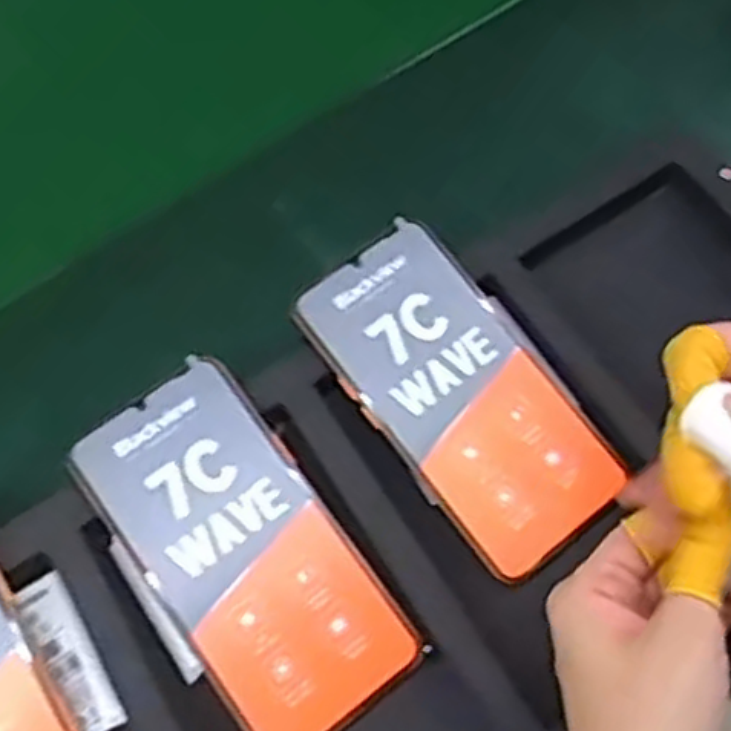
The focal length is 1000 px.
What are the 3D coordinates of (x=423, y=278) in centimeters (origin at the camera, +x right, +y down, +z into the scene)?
(2.7, -4.1, 46.5)

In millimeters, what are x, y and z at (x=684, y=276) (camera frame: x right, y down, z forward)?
(156, -44, 477)

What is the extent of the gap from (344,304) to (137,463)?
0.370 feet

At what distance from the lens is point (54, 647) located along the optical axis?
0.451 meters

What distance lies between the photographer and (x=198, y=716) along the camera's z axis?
424 millimetres

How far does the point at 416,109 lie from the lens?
1.796 ft

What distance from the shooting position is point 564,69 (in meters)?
0.551

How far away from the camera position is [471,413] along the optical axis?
446 millimetres

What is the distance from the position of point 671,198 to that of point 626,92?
9.1cm

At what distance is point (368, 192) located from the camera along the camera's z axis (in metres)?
0.530

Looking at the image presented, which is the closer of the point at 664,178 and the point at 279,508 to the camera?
the point at 279,508

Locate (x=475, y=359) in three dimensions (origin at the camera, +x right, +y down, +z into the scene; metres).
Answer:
(0.051, -0.003, 0.455)

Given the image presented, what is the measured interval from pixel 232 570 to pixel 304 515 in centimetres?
3.7

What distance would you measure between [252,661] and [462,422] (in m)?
0.131

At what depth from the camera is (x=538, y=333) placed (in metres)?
0.467

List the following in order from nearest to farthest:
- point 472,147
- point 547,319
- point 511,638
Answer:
point 511,638 → point 547,319 → point 472,147

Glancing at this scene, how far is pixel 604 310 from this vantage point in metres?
0.473

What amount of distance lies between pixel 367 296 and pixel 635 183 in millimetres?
158

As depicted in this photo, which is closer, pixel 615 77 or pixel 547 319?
pixel 547 319

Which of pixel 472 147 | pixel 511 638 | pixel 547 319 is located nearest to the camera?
pixel 511 638

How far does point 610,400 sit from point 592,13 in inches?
10.21

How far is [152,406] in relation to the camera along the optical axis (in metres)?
0.452

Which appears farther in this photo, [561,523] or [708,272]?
[708,272]
